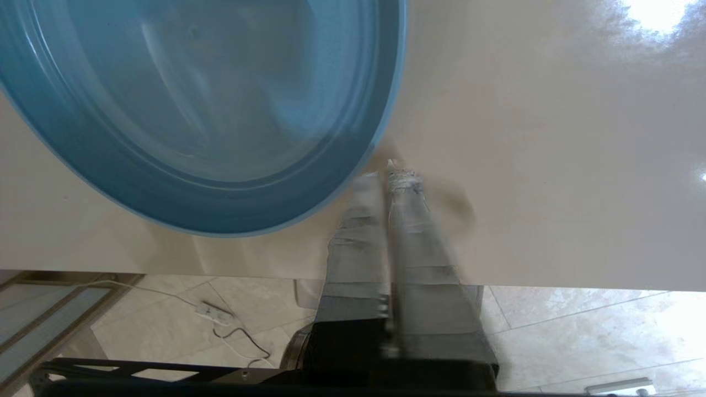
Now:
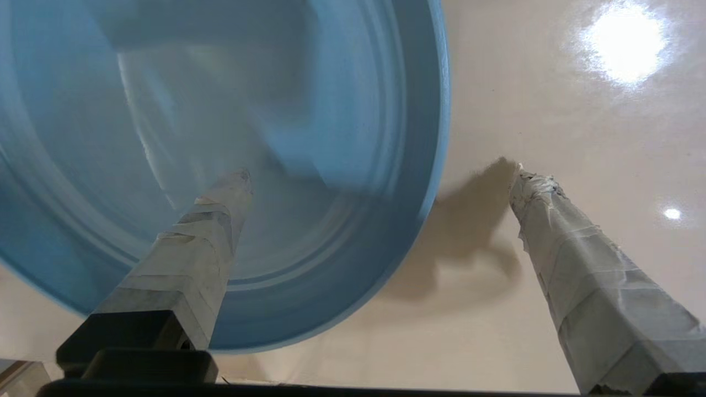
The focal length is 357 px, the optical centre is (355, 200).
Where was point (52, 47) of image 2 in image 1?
out of view
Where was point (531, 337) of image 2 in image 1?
[502, 226]
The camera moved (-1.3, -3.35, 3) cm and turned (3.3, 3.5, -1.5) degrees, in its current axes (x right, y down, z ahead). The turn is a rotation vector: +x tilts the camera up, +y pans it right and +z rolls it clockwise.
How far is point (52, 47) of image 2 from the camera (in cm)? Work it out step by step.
Same point in image 1: out of view, so can't triangulate
Depth ≈ 15.4 cm
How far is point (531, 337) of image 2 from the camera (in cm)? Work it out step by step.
Same point in image 1: (502, 226)
Lens distortion: small
With the camera's turn undone = (502, 226) rotated by (-3.3, -3.5, 1.5) degrees = (477, 249)
Disparity in y = 249 − 337 = -88 px
Pixels from centre = 249 − 200 = 49 px
Depth = (focal length × move down − pixels from centre × move ahead) ÷ disparity = (357 × (-3.35) − 49 × 3) ÷ (-88) = (-1195.95 − 147) ÷ (-88) = -1342.95 ÷ (-88) = 15.3 cm
